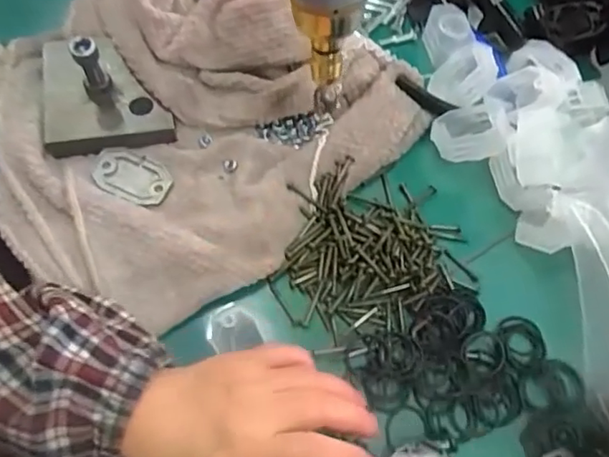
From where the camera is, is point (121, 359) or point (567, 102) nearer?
point (121, 359)

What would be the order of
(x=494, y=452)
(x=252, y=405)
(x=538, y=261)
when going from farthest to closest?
(x=538, y=261)
(x=494, y=452)
(x=252, y=405)

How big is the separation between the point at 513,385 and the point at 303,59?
283 millimetres

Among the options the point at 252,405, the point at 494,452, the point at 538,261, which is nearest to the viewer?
the point at 252,405

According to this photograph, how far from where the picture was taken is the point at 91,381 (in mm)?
301

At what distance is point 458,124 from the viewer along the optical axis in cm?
45.0

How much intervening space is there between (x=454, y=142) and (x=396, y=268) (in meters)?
0.112

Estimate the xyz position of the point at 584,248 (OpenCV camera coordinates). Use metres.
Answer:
(0.203, 0.015, 0.408)

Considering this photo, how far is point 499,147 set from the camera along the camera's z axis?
42.2 cm

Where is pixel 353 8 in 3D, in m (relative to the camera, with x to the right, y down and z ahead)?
(0.024, -0.109, 0.279)

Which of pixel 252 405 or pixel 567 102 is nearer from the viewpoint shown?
pixel 252 405

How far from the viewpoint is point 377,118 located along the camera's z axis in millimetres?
436

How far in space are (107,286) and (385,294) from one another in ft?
0.639

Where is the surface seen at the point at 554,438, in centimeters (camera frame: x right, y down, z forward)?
(16.7, 14.0, 37.7)

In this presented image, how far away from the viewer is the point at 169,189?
417 millimetres

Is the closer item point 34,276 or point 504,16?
point 34,276

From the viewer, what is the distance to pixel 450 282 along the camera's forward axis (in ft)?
1.356

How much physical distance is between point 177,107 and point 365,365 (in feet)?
0.776

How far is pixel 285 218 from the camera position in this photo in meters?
0.406

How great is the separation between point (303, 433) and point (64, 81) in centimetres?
32.7

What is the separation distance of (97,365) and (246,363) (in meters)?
0.083

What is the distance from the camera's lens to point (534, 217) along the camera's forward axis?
0.435 m

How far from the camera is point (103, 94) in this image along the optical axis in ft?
1.411
